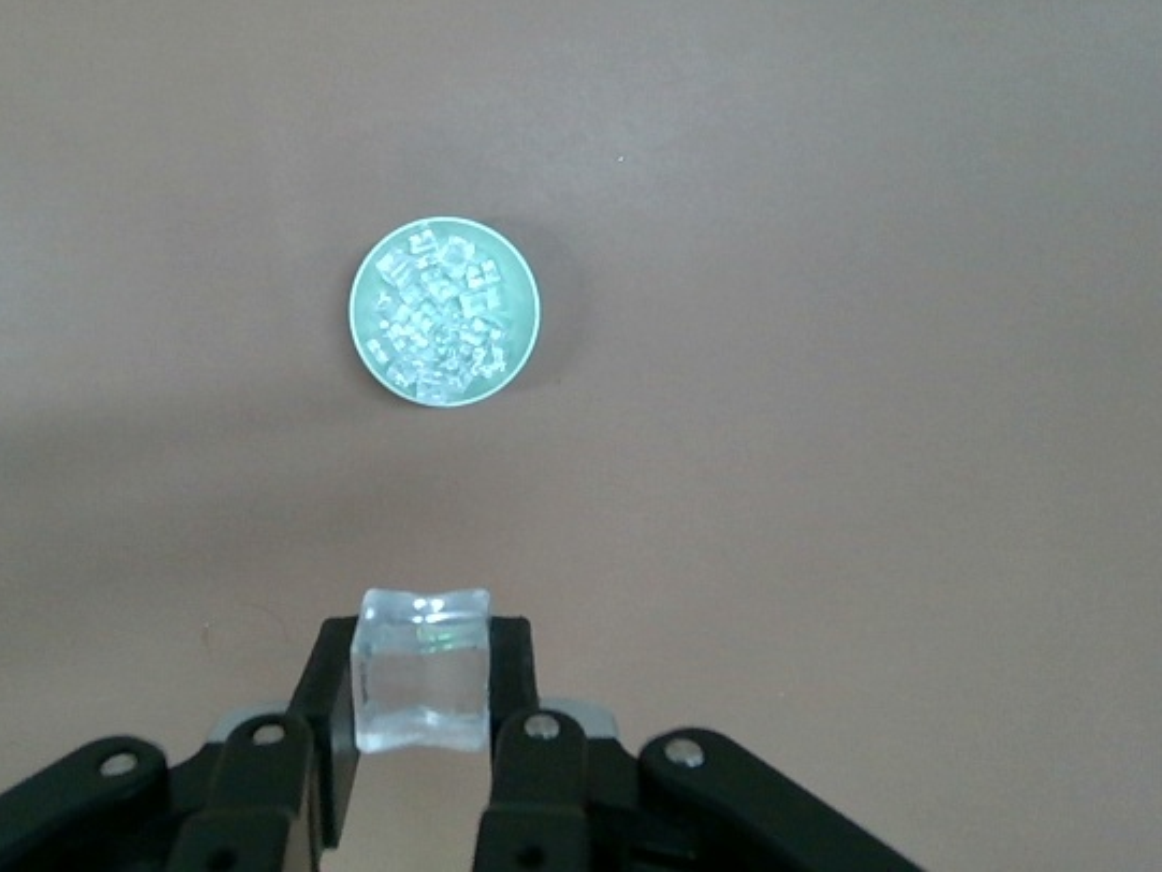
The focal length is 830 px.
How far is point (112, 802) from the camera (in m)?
0.102
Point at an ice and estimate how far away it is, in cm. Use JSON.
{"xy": [419, 647], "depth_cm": 14.2}
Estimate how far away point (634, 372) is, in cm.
64.5
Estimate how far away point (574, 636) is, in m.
0.676
